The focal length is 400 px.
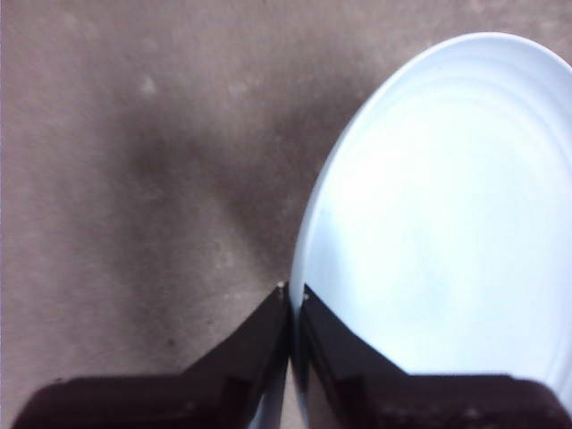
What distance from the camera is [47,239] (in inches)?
11.18

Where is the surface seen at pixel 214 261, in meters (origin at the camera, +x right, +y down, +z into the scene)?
(-0.058, 0.034, 0.298)

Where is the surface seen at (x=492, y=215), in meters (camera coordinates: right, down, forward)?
(0.097, 0.000, 0.198)

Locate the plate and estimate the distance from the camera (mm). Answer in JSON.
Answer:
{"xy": [439, 223], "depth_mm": 184}

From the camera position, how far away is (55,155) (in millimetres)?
300

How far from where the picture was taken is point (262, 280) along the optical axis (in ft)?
0.98

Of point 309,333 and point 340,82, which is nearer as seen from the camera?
point 309,333

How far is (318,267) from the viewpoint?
0.495 feet

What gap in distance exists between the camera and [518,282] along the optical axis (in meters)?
0.20

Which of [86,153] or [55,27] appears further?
[55,27]

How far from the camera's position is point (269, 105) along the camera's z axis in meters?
0.34

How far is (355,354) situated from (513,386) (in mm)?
36

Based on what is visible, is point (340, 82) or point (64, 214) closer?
point (64, 214)

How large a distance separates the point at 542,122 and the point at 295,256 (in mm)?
153

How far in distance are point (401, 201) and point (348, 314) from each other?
0.05 m

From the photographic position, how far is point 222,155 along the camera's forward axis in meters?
0.32

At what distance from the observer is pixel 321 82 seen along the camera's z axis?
1.154 feet
